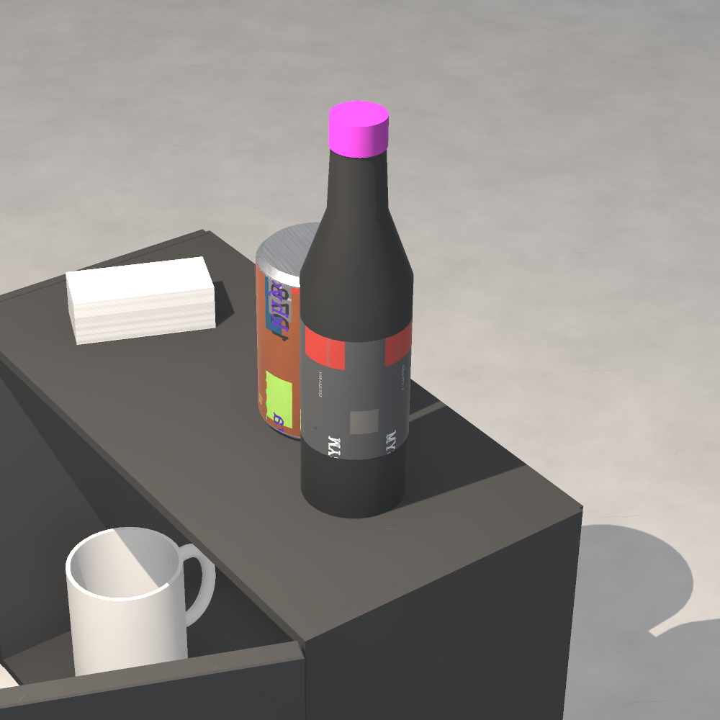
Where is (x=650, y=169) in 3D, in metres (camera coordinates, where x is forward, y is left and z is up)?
(2.065, -0.319, 0.209)

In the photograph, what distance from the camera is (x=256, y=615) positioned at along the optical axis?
141.9 cm

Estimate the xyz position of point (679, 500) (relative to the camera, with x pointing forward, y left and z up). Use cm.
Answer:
(156.0, -26.5, -11.6)

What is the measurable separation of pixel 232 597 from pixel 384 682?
0.443 m

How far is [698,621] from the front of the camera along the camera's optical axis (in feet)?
4.694

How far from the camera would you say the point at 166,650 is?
131.2 centimetres

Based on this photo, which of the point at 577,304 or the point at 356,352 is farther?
the point at 577,304

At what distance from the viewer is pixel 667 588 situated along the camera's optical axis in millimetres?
1463

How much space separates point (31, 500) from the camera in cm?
132.1

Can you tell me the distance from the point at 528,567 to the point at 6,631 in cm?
48.3

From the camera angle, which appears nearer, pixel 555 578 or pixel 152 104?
pixel 555 578

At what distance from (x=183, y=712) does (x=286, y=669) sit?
0.182 feet

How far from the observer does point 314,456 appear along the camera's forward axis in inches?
40.46

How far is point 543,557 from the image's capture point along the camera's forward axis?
1.045m

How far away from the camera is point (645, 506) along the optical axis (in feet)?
5.090

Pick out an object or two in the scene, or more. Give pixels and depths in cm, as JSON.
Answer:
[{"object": "bottle", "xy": [356, 330], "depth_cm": 97.3}]

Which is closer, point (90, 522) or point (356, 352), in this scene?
point (356, 352)

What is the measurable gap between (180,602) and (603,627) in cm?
33.1
